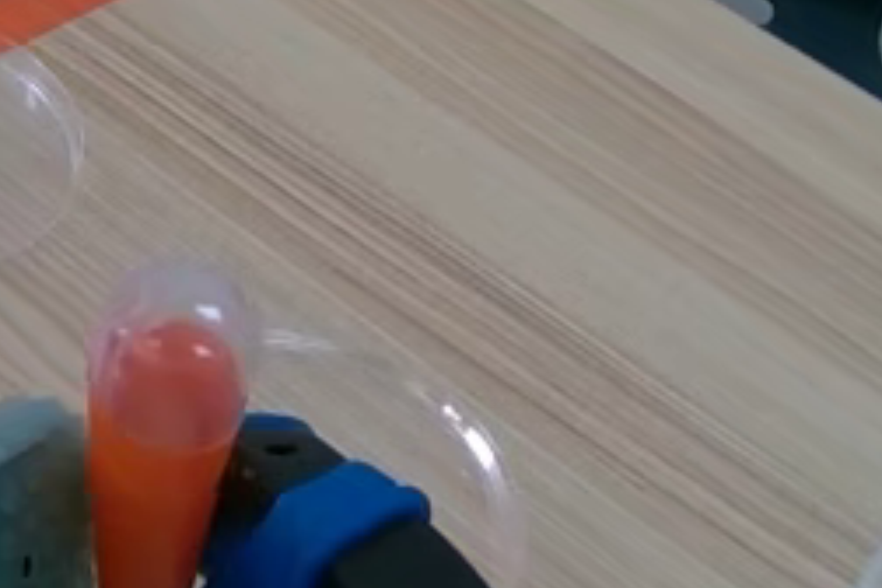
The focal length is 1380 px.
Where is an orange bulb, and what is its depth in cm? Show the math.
Pixel: (155, 477)
Endpoints: (85, 470), (225, 470)
Span in pixels = 225 − 85 = 140 px
Physical span ≈ 1.1 cm
Distance = focal length × physical span ÷ span in pixels = 1380 × 1.1 ÷ 140 = 10.8 cm
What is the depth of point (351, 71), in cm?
40.1
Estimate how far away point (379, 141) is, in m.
0.383
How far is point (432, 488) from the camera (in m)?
0.306
